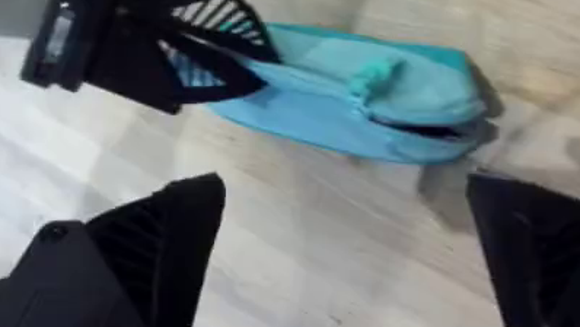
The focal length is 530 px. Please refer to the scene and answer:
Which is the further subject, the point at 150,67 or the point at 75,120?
the point at 75,120

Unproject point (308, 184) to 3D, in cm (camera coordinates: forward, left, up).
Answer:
(42.8, -1.5, -1.7)

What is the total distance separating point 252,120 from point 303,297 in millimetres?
154

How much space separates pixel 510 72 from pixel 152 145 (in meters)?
0.324

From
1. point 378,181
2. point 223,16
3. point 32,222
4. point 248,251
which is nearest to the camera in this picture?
point 223,16

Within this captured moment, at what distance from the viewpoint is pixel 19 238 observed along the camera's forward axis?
2.042ft

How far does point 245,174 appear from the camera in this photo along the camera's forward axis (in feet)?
1.502

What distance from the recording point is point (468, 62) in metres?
0.346

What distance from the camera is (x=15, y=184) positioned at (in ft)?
2.027

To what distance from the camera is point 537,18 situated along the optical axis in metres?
0.328

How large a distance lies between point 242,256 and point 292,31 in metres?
0.199

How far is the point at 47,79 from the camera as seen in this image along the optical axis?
0.280 metres

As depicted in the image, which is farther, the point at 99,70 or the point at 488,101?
the point at 488,101

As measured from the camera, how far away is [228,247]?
0.474 meters

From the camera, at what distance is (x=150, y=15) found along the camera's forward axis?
28.8 cm

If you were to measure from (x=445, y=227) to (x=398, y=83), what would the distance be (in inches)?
4.75

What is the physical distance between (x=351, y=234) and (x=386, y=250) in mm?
30

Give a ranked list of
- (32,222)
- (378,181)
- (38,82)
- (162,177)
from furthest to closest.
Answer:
1. (32,222)
2. (162,177)
3. (378,181)
4. (38,82)

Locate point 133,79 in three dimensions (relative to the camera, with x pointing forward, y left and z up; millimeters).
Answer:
(299, 85, 46)

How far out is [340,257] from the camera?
41.9cm

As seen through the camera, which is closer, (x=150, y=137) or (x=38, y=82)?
(x=38, y=82)

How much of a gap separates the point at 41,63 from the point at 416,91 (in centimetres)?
20.0

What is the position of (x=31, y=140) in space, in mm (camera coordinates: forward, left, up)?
(597, 273, 25)
